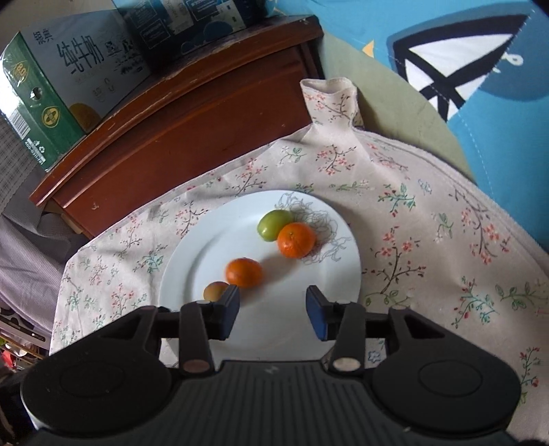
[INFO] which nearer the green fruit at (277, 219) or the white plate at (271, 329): The white plate.
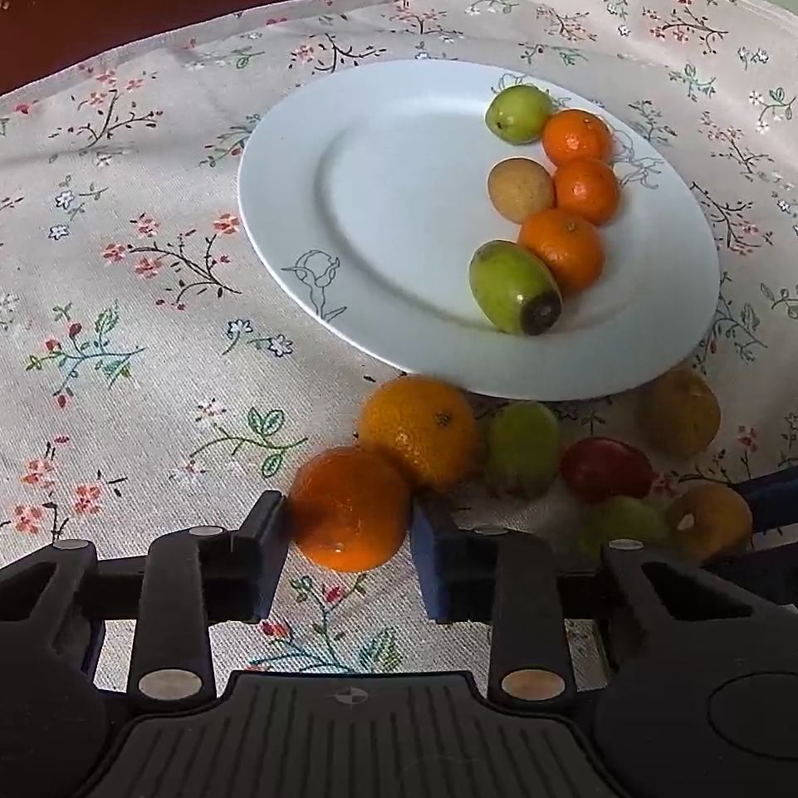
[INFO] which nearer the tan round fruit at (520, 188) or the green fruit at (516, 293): The green fruit.
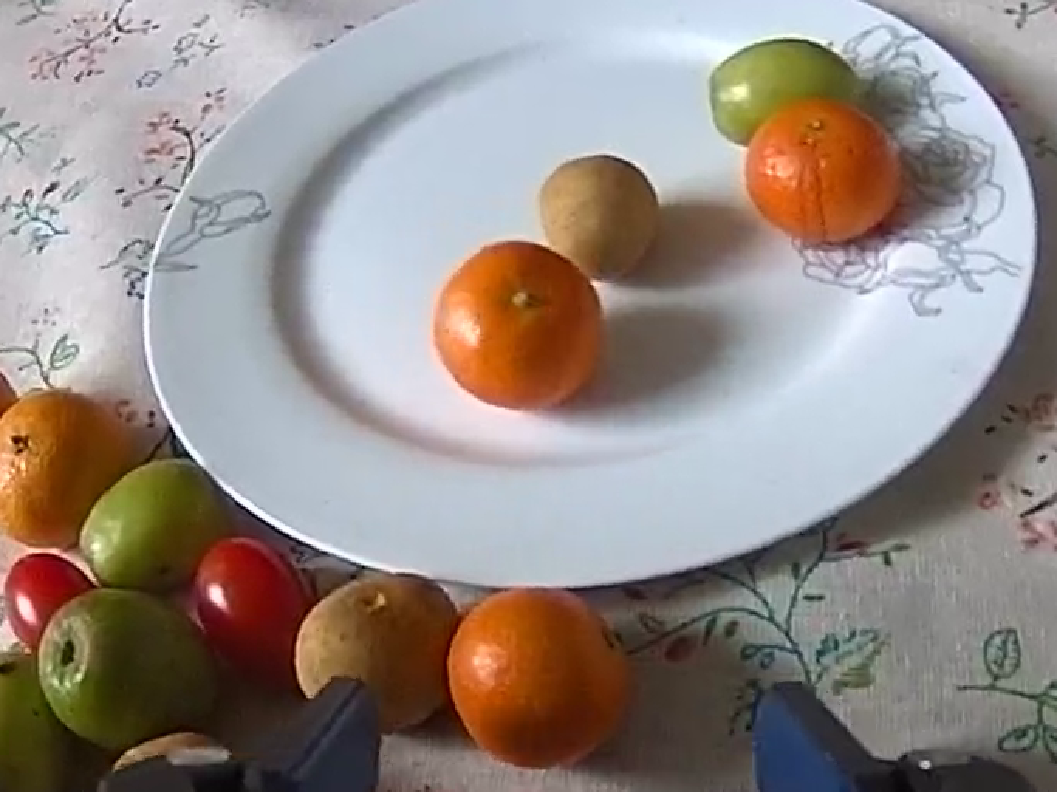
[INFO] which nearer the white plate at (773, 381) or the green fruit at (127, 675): The green fruit.
